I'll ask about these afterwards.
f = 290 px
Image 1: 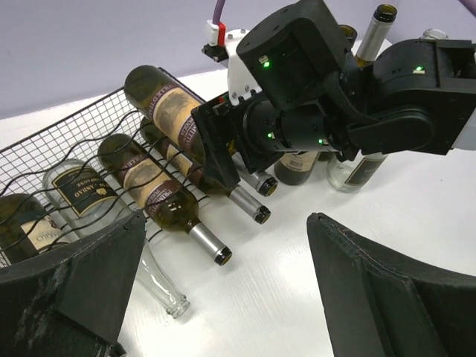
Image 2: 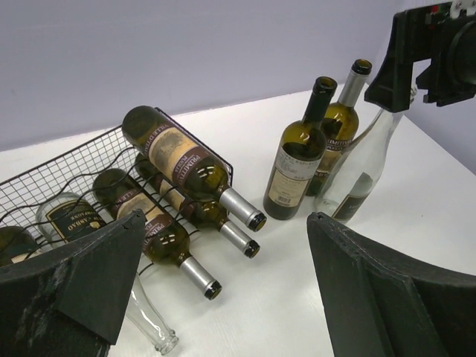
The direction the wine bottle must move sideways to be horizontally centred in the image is left.
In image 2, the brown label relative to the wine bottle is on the left.
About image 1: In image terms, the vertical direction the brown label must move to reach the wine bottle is down.
